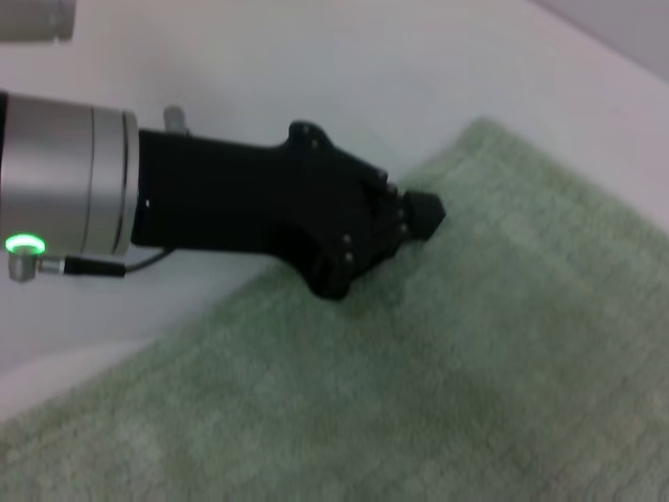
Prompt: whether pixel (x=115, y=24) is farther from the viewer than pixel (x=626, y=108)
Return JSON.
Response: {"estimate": true}

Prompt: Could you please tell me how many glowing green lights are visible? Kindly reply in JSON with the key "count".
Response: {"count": 1}

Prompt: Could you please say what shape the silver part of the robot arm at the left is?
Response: The silver part at the left is cylindrical.

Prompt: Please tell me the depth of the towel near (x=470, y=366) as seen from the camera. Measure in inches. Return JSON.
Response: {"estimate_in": 10.7}

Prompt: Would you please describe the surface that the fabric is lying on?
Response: The fabric is lying on a smooth, whitish surface.

